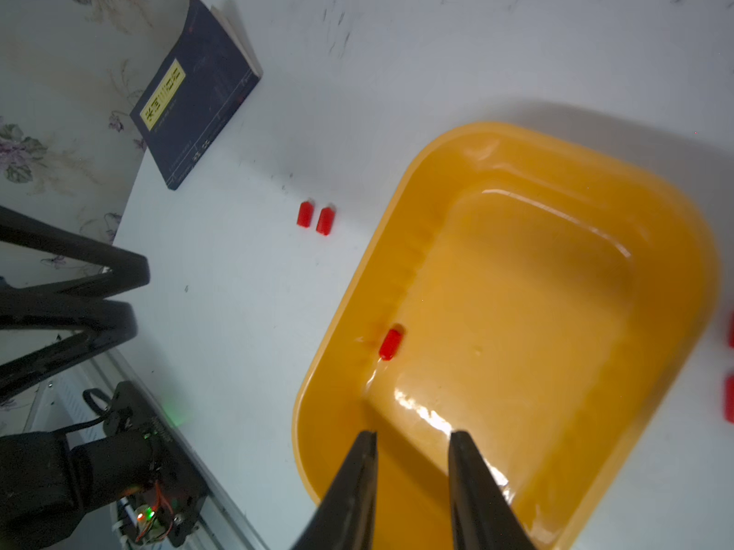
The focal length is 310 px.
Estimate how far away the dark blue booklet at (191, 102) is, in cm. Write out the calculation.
Real size ≈ 18.6 cm
Edge pixels: (158, 166), (230, 28)
Size in the image = √((230 - 158)² + (166 - 28)²) = 156 px
Depth = focal length × real size / size in the image = 310 × 18.6 / 156 = 37.0 cm
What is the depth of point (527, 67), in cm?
23.4
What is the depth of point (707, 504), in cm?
16.9
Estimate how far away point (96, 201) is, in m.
0.465
